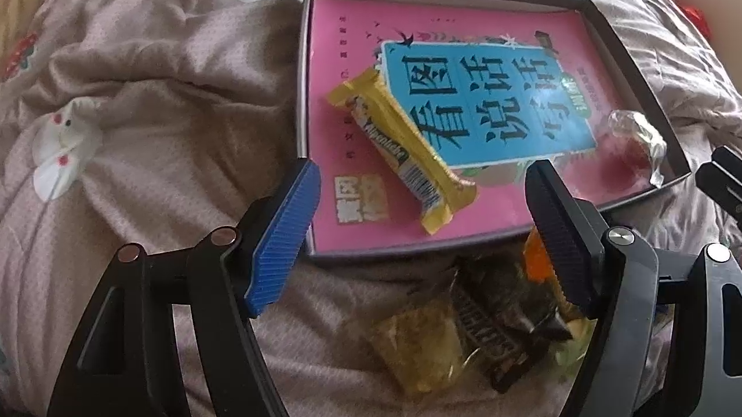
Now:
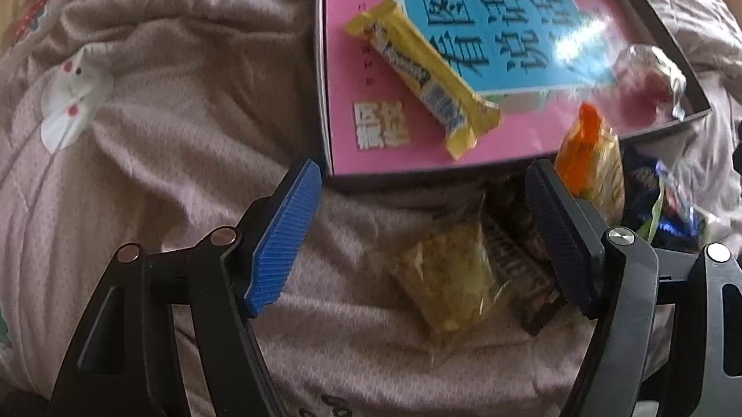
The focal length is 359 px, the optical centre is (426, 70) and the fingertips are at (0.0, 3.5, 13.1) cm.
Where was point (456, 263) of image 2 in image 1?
[427, 336]
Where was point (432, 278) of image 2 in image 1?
[404, 349]
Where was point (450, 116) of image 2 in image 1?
[427, 196]
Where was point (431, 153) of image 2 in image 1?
[408, 229]
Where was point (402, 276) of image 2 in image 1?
[377, 344]
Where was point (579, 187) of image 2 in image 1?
[546, 275]
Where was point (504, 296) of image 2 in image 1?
[473, 361]
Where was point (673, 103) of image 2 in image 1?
[652, 170]
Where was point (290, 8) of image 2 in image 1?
[273, 77]
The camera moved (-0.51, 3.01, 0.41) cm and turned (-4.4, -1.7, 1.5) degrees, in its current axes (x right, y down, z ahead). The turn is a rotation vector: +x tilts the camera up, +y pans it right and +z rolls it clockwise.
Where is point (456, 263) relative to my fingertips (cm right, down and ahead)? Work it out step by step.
Same point in image 1: (427, 336)
Lens distortion: too large to triangulate
Estimated depth ≈ 14.0 cm
Right of the camera ≈ 1.3 cm
Down from the camera ≈ 8.4 cm
Offset = (right, down, depth) - fingertips = (1.3, 8.4, 14.0) - (0.0, 3.5, 13.1) = (1.3, 4.9, 0.9) cm
Would closing now pinch that exact spot? no
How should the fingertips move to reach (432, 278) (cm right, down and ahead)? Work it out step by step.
Same point in image 1: (404, 349)
Lens distortion: too large to triangulate
Estimated depth ≈ 13.7 cm
Right of the camera ≈ 0.3 cm
Down from the camera ≈ 9.0 cm
Offset = (right, down, depth) - fingertips = (0.3, 9.0, 13.7) - (0.0, 3.5, 13.1) = (0.3, 5.5, 0.6) cm
Would closing now pinch that exact spot? no
